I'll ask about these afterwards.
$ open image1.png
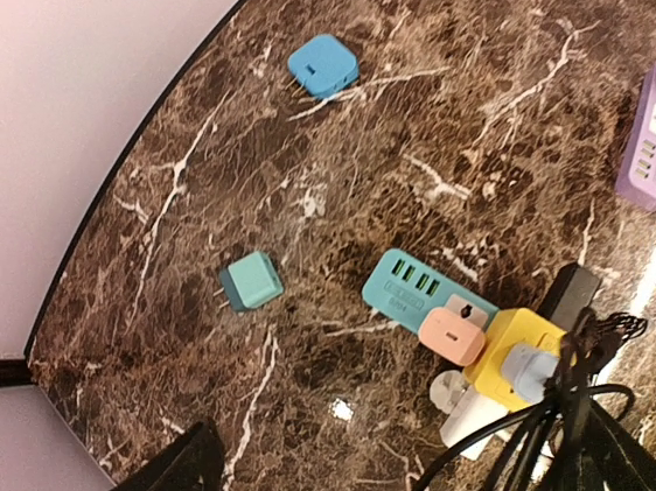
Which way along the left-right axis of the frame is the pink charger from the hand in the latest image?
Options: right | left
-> right
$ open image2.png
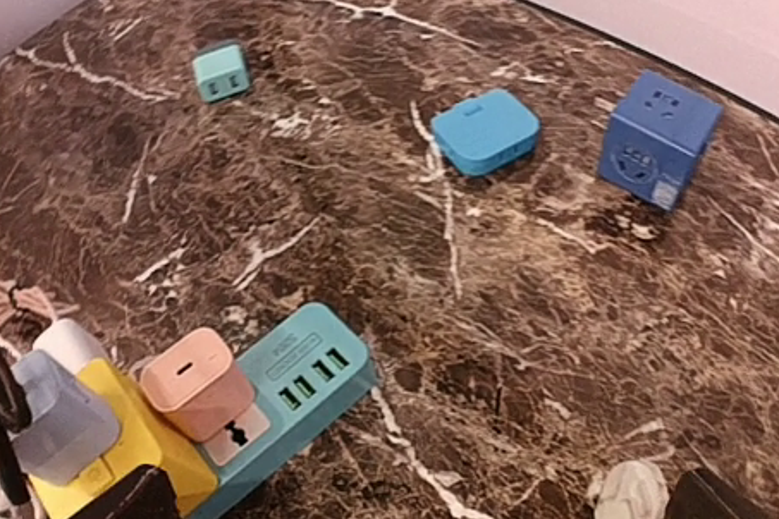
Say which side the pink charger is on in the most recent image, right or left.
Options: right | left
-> left
